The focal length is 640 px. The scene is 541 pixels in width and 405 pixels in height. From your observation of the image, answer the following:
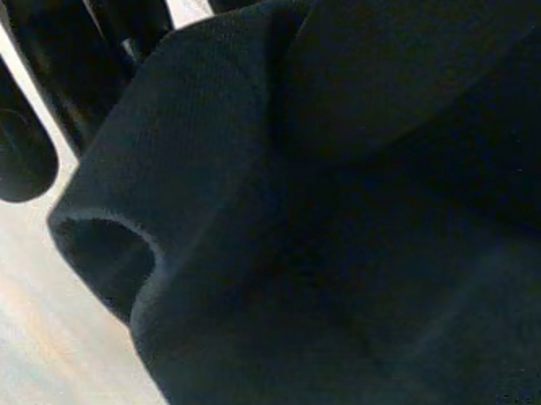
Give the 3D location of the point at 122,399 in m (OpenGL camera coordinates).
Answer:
(-0.119, -0.159, -0.507)

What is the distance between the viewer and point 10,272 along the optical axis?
1.690 feet

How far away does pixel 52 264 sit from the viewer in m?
0.521

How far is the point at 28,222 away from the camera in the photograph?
1.724 feet

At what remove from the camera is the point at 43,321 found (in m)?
0.511

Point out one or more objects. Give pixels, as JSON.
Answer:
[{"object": "shorts", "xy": [411, 330]}]

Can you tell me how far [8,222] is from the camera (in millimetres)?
523

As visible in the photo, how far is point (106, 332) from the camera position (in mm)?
515

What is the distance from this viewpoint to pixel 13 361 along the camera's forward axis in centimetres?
50.1

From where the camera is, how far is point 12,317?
50.8cm
